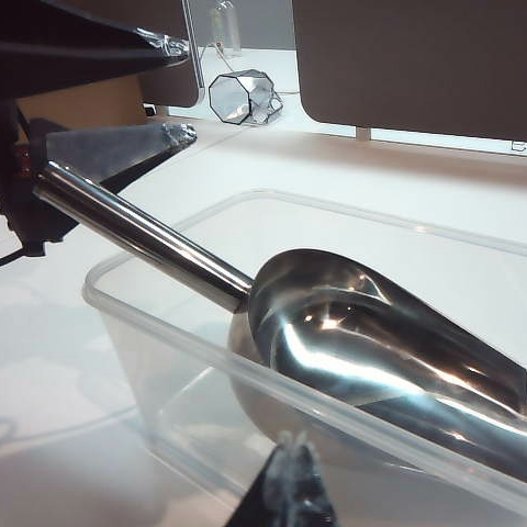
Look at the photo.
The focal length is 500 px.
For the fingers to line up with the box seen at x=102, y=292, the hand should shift 10.0 centimetres to the left.
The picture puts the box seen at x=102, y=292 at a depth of 22.9 centimetres.
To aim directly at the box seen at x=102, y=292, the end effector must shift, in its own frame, down.
